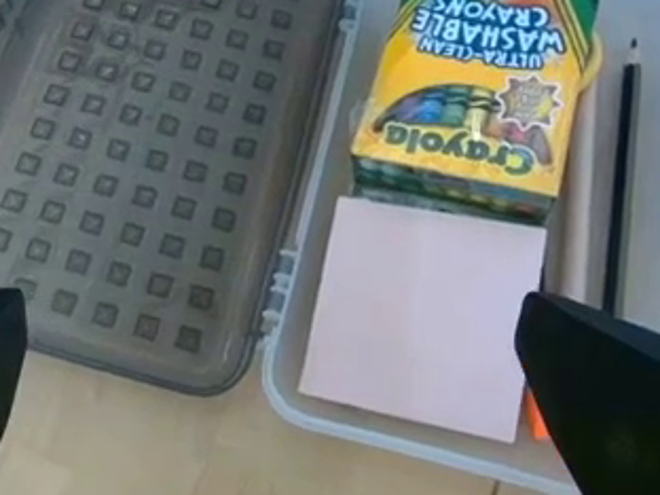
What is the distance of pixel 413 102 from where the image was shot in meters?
0.261

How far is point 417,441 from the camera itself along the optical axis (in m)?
0.261

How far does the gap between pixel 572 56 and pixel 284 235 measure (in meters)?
0.124

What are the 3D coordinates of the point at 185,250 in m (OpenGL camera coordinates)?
(-0.059, -0.001, -0.273)

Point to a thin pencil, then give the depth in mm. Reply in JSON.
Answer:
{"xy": [622, 176], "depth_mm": 293}

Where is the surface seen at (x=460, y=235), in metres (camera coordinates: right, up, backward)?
(0.049, 0.005, -0.278)

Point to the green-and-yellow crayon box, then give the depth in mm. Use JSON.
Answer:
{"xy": [481, 79], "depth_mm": 261}

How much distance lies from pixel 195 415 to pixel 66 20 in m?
0.193

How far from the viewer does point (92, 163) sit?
0.282 m

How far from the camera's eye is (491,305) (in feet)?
0.883

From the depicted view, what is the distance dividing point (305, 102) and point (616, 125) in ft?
0.413

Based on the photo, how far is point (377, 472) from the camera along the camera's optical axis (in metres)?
0.260

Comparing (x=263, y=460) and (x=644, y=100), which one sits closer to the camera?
(x=263, y=460)

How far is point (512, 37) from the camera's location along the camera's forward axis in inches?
10.44

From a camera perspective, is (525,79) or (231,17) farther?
(231,17)

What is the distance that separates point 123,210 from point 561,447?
0.697 ft

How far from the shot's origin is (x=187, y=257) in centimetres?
27.2

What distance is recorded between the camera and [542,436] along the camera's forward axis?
0.863ft
